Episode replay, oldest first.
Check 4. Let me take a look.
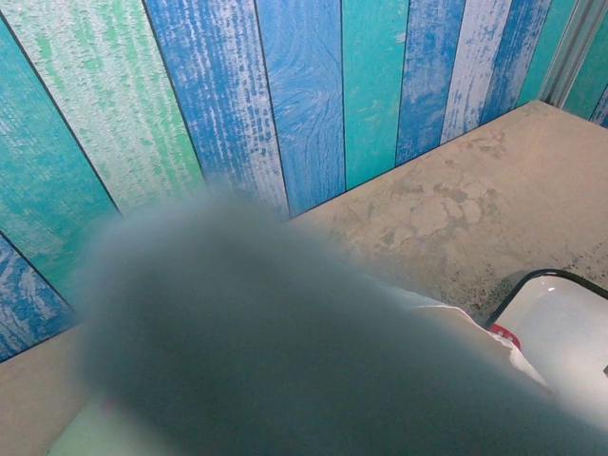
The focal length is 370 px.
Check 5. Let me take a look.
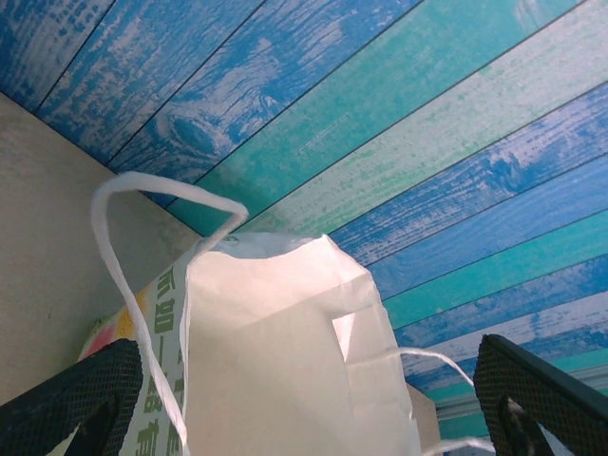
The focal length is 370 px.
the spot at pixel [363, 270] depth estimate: 30.6 centimetres
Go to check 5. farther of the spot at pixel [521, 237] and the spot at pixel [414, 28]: the spot at pixel [521, 237]
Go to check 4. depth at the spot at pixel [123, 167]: 35.9 centimetres
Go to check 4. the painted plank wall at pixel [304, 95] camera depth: 42.0 centimetres
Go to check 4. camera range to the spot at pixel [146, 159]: 36.6 centimetres
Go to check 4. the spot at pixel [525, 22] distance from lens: 54.5 centimetres
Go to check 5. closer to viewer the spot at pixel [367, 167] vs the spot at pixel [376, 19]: the spot at pixel [376, 19]
